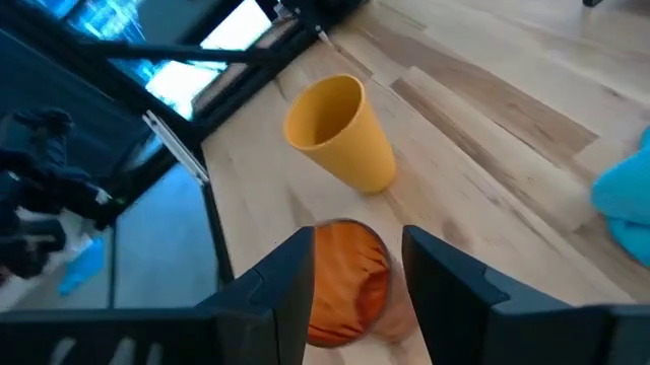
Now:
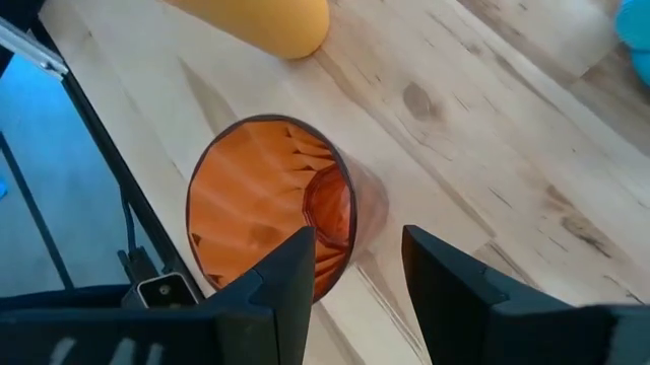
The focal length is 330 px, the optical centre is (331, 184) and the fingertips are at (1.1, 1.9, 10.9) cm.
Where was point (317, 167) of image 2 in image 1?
[370, 270]
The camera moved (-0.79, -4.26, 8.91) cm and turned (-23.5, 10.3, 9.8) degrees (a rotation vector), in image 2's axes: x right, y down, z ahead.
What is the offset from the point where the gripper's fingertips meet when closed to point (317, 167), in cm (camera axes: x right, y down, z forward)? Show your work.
In image 1: (370, 270)
Lens distortion: small
Corrected for the turn = (370, 270) rotated by (23.5, -10.3, -9.8) degrees = (312, 130)
Shift in y = 130 - 167 = -37 px
Pixels from centre = 130 - 184 = -54 px
Depth = (focal length * move down - pixels from centre * move ahead) / shift = (330 * (-4.26) - (-54) * 8.91) / (-37) = (-1405.8 - (-481.14)) / (-37) = -924.66 / (-37) = 25.0 cm
Right of the camera = (x - centre x) * depth / focal length = (317 - 331) * 25.0 / 330 = -1.1 cm
Down from the camera = (y - centre y) * depth / focal length = (167 - 184) * 25.0 / 330 = -1.3 cm
From the fingertips = (right, down, depth) - fingertips = (-1.1, -1.3, 25.0) - (1.1, 1.9, 10.9) = (-2.2, -3.2, 14.1) cm
Would the fingertips close on that exact spot? no
